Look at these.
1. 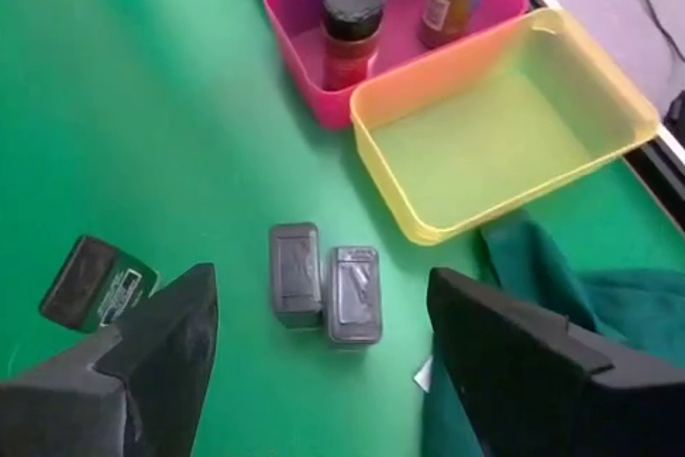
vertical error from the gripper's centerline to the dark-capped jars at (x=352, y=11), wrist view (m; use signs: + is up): 0.071
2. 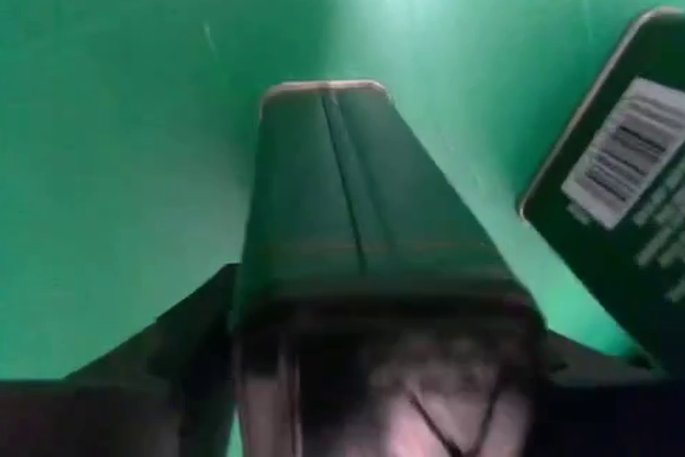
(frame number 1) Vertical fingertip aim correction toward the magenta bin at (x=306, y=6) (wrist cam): up
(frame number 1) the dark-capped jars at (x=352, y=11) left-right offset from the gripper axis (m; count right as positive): 0.037
